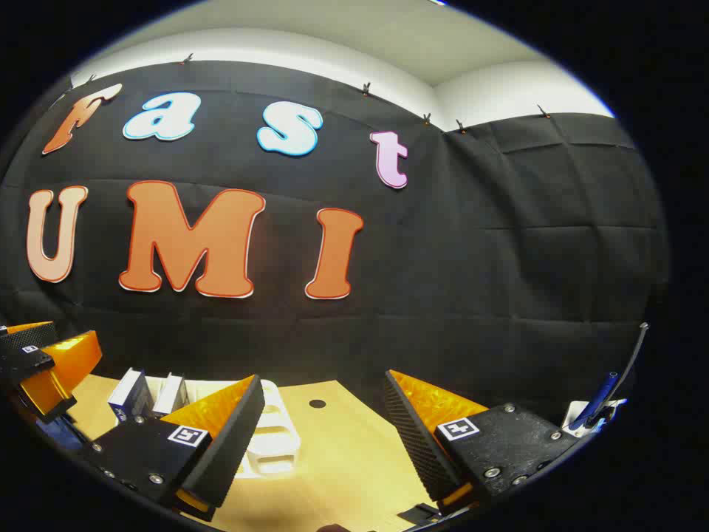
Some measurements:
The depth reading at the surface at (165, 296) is 43.5 cm.
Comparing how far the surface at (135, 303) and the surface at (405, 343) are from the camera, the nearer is the surface at (135, 303).
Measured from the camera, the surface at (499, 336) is 71.8 cm away.
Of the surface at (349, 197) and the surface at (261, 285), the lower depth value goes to the surface at (261, 285).
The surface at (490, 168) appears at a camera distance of 82.2 cm.
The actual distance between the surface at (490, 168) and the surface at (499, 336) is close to 75.9 cm.
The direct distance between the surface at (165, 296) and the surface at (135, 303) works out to 9.3 cm.
